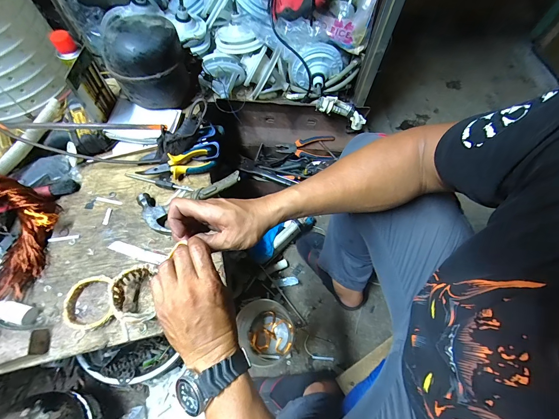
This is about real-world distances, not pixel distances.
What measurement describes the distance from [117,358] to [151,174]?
0.443 meters

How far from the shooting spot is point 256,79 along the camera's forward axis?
86.2 centimetres

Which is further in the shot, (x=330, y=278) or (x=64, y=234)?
(x=330, y=278)

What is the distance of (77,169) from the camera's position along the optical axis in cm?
59.7

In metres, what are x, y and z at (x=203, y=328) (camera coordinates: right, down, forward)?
(-0.082, 0.129, 0.301)

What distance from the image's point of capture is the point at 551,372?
191 mm

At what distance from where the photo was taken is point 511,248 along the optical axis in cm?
24.6

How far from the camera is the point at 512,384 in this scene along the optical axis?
8.51 inches

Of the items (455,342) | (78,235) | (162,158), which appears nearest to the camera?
(455,342)

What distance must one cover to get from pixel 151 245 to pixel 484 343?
0.517m

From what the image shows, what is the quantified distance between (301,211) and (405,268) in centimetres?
24.2

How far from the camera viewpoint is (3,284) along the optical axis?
1.529 feet

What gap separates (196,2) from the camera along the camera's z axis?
2.811 ft

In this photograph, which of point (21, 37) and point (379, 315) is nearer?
point (21, 37)

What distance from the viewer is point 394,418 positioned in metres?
0.397

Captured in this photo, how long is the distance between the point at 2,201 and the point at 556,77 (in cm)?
202.6

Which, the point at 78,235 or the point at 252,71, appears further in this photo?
the point at 252,71

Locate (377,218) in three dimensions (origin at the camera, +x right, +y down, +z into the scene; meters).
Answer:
(0.171, 0.016, 0.484)

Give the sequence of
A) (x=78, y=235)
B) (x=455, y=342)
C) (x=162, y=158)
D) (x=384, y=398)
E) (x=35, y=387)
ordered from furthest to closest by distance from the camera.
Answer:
(x=35, y=387), (x=162, y=158), (x=78, y=235), (x=384, y=398), (x=455, y=342)

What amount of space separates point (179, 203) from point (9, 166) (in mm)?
445

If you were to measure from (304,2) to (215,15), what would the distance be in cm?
29.2

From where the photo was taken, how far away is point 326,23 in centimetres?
74.3

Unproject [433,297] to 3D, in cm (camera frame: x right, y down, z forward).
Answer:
(19.2, 11.0, 34.7)
